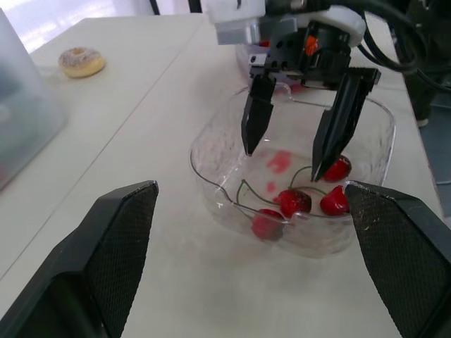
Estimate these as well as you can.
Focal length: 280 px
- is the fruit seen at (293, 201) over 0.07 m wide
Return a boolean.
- false
